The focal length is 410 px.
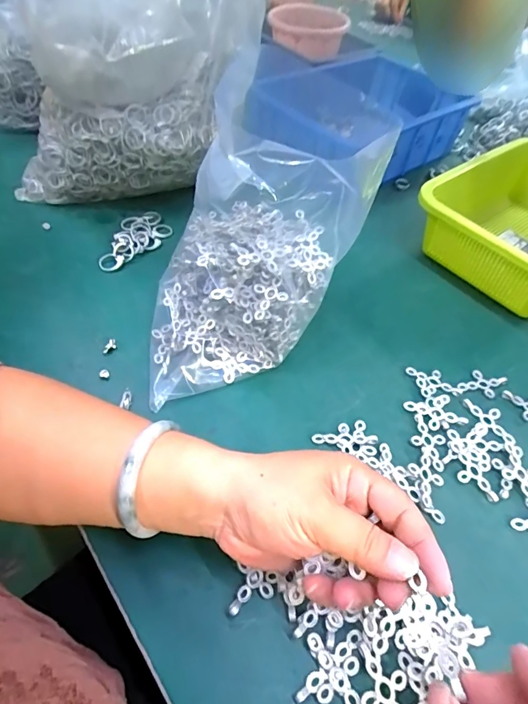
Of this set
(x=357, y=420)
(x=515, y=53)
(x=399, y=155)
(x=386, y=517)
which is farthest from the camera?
(x=515, y=53)

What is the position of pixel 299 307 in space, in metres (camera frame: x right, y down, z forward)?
(0.032, -0.041, 0.375)

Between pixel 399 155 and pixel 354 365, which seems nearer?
pixel 354 365

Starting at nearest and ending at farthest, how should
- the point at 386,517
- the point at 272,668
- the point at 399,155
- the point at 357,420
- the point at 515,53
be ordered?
the point at 386,517 → the point at 272,668 → the point at 357,420 → the point at 399,155 → the point at 515,53

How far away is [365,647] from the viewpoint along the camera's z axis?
0.24m

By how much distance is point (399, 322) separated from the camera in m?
0.43

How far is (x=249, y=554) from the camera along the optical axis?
0.722 feet

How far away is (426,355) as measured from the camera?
39.8 centimetres

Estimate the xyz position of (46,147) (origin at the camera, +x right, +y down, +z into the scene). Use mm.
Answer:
(-230, -216, 437)

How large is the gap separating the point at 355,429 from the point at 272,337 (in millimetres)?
101

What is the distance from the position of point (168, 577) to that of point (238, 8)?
50.2 centimetres

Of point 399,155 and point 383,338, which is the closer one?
point 383,338

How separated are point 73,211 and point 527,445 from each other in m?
0.52

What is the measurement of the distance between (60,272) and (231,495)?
0.32 meters

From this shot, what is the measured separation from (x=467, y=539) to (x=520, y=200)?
483 millimetres

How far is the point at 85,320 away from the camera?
0.38m

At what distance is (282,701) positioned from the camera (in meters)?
0.23

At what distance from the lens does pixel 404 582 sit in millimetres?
197

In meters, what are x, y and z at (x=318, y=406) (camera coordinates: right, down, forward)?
(0.046, 0.046, 0.352)

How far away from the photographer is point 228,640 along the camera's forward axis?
24.3cm

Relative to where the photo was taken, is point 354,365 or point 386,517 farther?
point 354,365

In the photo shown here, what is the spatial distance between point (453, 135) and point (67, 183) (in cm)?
55.4

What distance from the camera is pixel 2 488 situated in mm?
241
